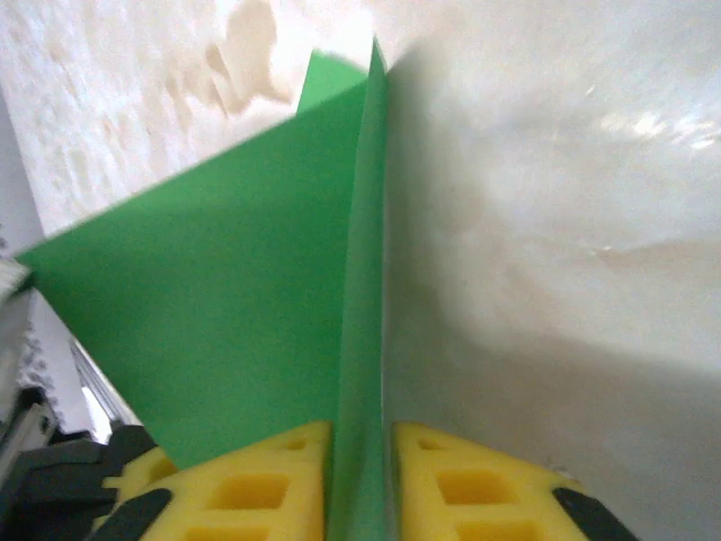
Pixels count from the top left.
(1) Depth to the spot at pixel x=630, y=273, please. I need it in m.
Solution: 0.064 meters
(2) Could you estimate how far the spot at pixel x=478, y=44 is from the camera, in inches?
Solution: 2.8 inches
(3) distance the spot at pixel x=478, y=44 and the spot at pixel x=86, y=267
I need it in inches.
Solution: 3.4 inches
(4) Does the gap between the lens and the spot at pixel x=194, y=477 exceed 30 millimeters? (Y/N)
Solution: Y
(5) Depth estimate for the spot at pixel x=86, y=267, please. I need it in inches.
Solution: 3.6 inches
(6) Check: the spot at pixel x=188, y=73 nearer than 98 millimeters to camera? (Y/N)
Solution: N
